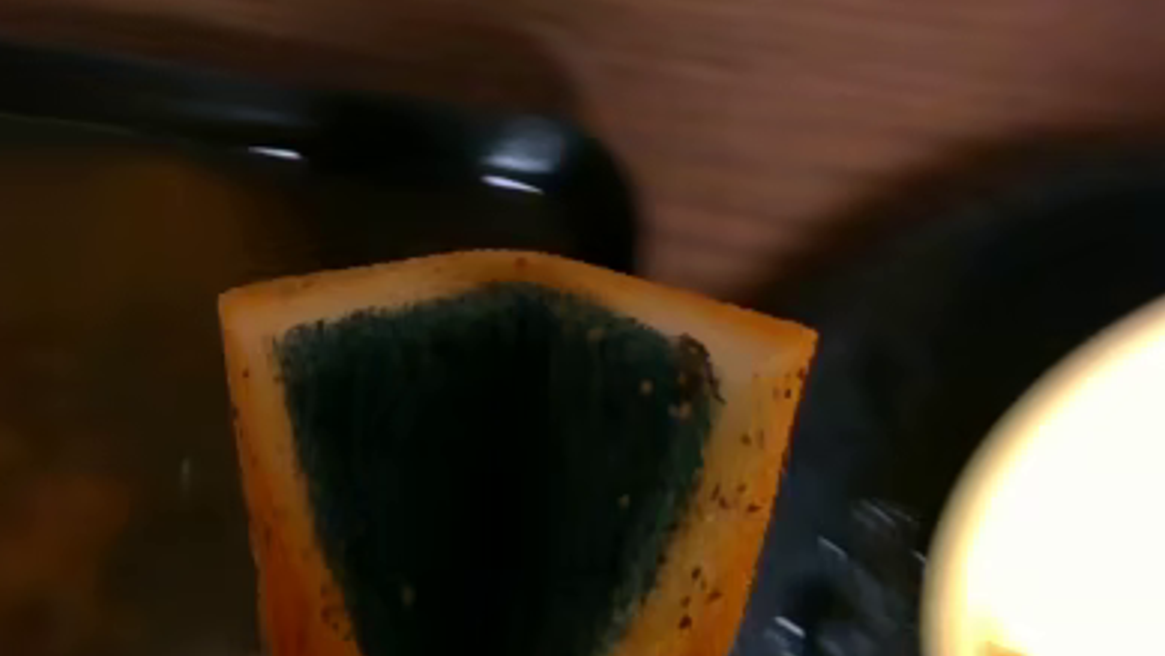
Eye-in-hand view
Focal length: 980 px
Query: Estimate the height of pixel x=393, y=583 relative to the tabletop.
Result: 15.3 cm
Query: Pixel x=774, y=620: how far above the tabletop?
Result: 0.0 cm
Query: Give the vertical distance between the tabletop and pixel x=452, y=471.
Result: 15.2 cm
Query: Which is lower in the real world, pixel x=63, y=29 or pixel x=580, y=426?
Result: pixel x=63, y=29
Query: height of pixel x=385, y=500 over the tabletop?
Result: 15.2 cm
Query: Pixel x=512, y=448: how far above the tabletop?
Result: 15.2 cm
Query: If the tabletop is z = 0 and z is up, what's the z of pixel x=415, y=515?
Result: 15.3 cm
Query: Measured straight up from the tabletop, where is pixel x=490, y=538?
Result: 15.2 cm
